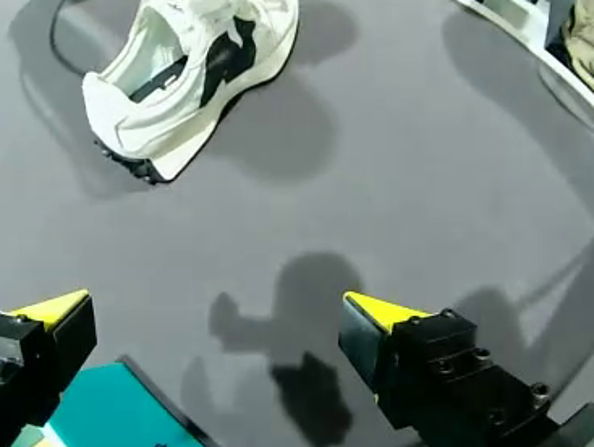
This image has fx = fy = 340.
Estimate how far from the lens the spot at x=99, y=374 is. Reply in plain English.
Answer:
The depth is 8.8 inches.
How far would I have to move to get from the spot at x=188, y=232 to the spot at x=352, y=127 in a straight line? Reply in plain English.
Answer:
I'd say 7.4 inches.
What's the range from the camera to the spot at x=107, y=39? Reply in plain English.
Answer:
It's about 14.4 inches away.
